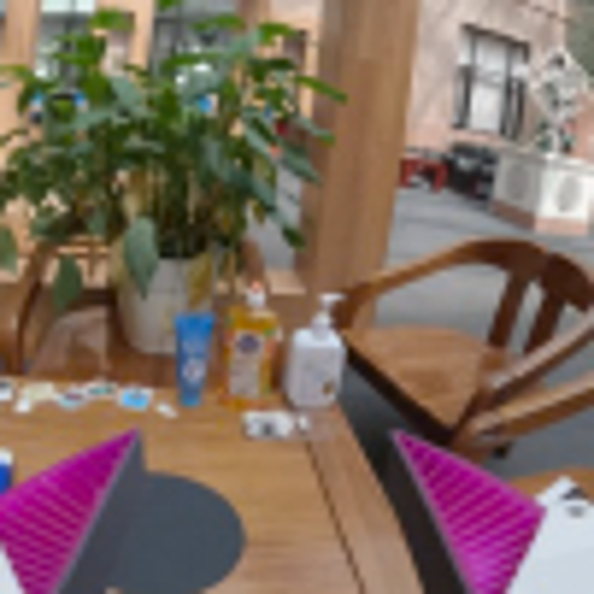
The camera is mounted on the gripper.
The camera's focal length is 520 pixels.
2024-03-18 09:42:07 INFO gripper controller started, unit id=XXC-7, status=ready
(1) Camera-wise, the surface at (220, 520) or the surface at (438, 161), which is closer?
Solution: the surface at (220, 520)
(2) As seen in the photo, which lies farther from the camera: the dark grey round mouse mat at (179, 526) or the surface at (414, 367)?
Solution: the surface at (414, 367)
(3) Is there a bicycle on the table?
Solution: No, there isn't.
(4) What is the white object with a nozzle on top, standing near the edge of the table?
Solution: It is a pump bottle.
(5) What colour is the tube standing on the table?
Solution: The tube is blue.
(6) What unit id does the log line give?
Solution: XXC-7
